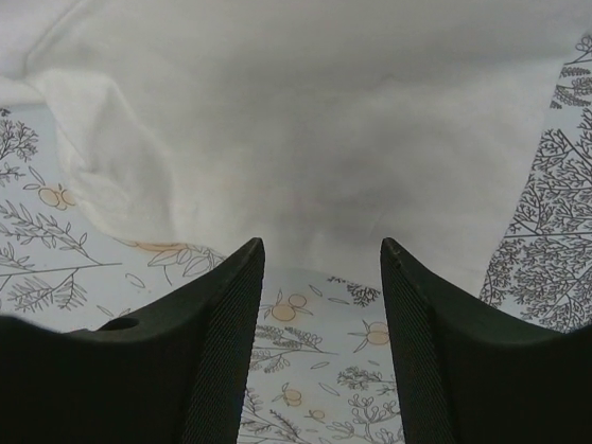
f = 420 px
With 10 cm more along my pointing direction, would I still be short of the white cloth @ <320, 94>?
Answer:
no
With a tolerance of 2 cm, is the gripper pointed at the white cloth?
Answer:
no
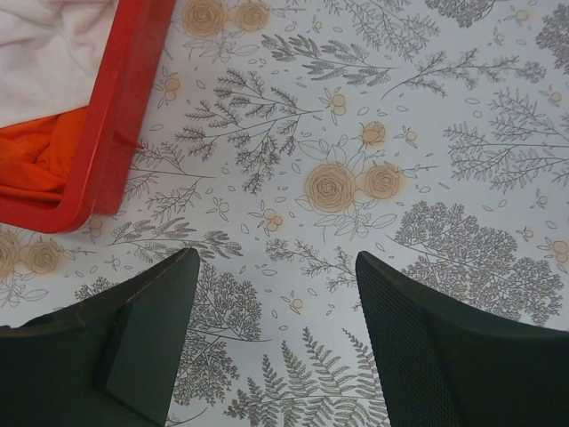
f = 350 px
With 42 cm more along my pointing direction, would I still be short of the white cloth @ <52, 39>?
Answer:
no
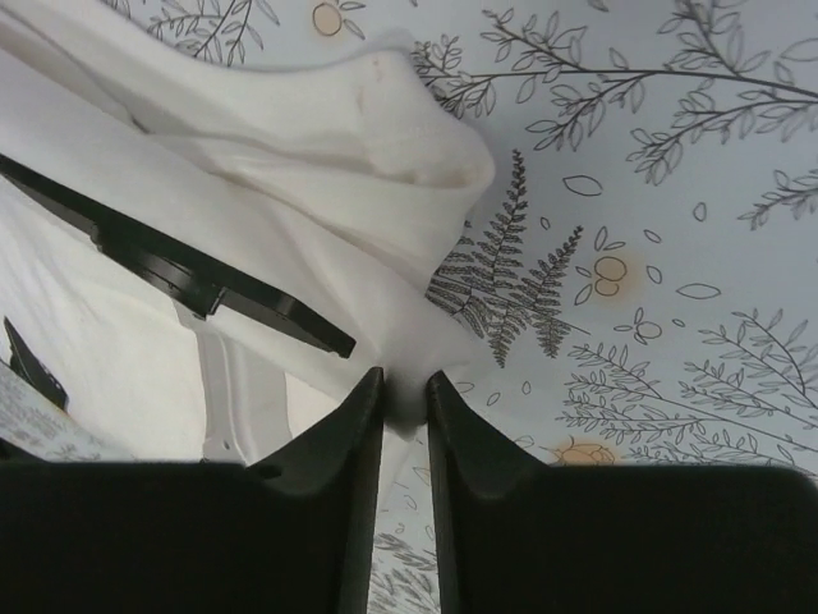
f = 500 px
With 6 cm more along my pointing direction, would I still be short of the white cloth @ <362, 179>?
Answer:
no
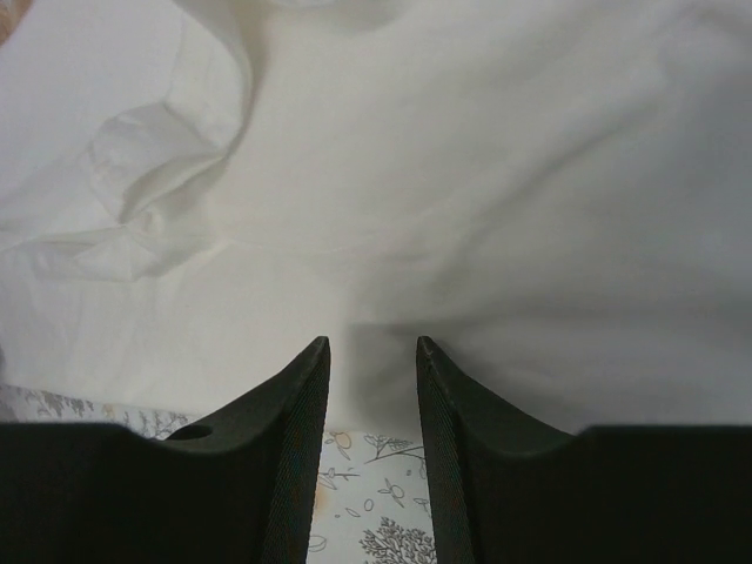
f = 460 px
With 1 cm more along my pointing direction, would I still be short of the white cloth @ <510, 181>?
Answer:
yes
